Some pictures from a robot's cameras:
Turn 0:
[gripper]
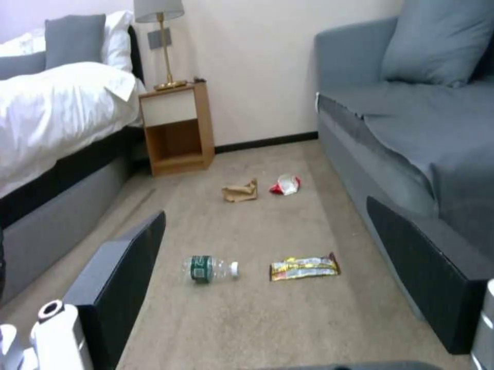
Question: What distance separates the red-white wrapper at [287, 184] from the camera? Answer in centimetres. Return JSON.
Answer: {"value_cm": 126.3}

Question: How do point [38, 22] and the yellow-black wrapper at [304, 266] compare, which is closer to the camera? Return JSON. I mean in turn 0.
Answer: {"value": "yellow-black wrapper at [304, 266]"}

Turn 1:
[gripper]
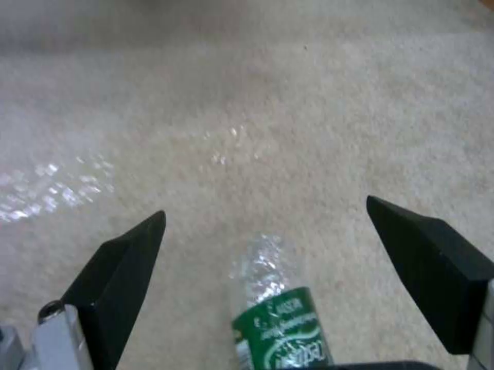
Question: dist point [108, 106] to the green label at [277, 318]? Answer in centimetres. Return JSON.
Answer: {"value_cm": 24.9}

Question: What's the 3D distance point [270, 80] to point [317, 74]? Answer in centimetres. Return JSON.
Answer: {"value_cm": 8.7}

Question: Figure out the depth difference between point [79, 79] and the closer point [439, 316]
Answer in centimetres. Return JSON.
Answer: {"value_cm": 20.8}

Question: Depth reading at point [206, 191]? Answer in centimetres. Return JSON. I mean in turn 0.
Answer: {"value_cm": 144.1}

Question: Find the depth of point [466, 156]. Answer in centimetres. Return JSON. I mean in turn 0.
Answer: {"value_cm": 43.5}

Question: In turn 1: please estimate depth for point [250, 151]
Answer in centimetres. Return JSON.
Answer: {"value_cm": 29.3}

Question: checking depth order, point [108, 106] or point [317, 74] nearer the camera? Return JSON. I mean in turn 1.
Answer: {"value": "point [108, 106]"}

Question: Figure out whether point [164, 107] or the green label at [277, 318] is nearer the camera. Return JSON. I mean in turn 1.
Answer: {"value": "green label at [277, 318]"}

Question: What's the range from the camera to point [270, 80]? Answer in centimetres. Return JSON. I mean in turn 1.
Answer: {"value_cm": 36.9}

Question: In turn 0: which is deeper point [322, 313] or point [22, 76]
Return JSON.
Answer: {"value": "point [22, 76]"}

